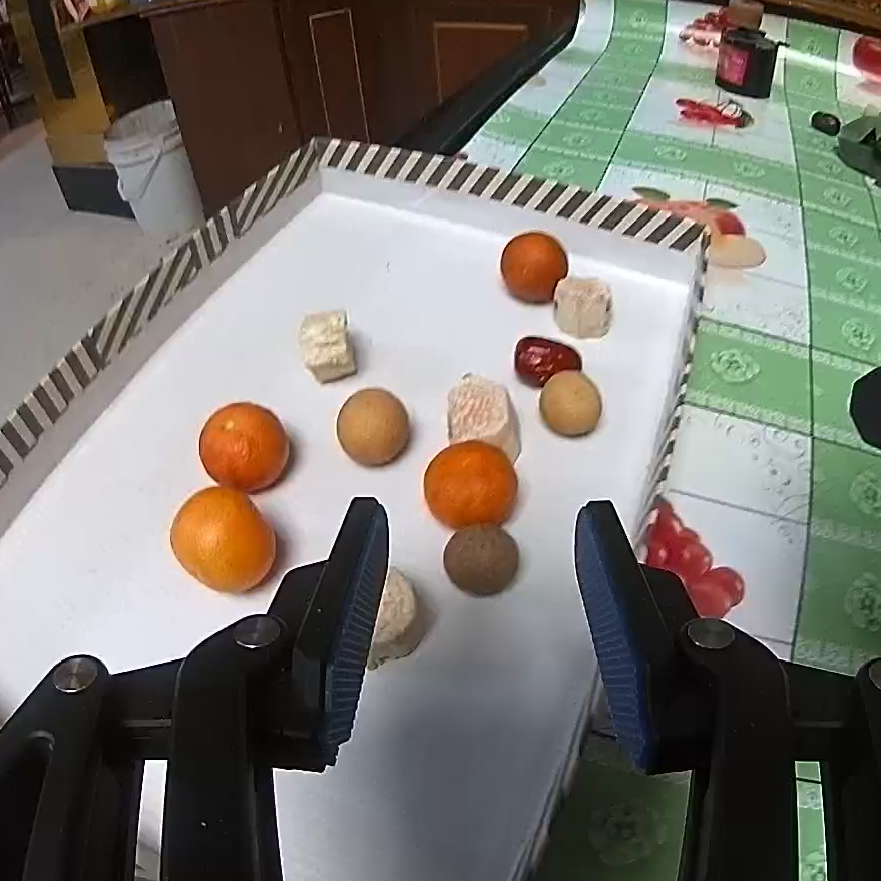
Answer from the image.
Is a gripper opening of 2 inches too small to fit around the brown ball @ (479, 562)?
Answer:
No
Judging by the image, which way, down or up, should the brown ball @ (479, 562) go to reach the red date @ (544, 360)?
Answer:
Up
